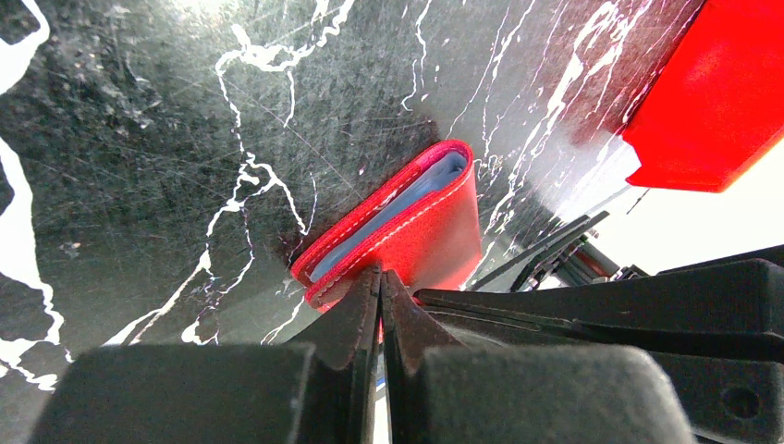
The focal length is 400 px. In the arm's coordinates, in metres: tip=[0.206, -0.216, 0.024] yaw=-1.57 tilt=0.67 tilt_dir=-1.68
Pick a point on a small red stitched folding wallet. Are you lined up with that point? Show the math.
Small red stitched folding wallet: at (410, 231)
Spot straight below the gripper: (356, 247)
Gap right in the picture ≈ 0.013 m
Gap up in the picture ≈ 0.017 m
Picture right, in the arm's axes = (cos(yaw), sin(yaw)) = (cos(-1.57), sin(-1.57)) = (0.001, -1.000)
Picture up, in the arm's axes = (-sin(yaw), cos(yaw)) = (1.000, 0.001)
Move = gap right * picture right + gap up * picture up = 0.013 * (0.001, -1.000) + 0.017 * (1.000, 0.001) = (0.017, -0.013) m
Goal = tip + move = (0.206, -0.216) + (0.017, -0.013) = (0.223, -0.229) m
Distance to move = sqrt(0.017^2 + (-0.013)^2) = 0.021 m
Lined up (within 0.02 m)? 0.021 >= 0.02, so no
